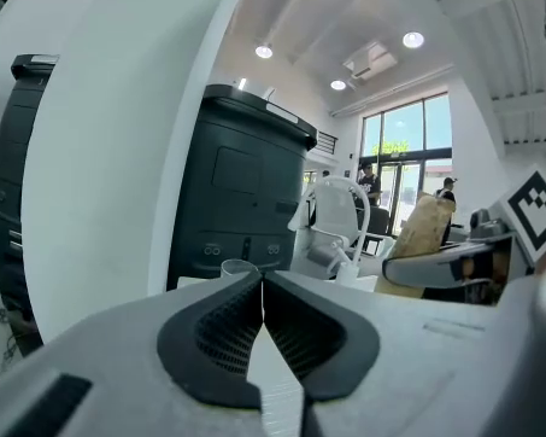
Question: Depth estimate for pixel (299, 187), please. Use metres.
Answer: 0.723m, roughly.

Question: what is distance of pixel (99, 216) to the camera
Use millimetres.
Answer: I'd say 171mm.

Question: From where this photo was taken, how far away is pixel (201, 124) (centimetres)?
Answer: The depth is 45.3cm.

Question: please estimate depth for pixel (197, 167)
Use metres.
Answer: Estimated at 0.470m.

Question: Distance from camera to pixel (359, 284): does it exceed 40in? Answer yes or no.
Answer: No

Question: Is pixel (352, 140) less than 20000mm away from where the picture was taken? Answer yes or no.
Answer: Yes

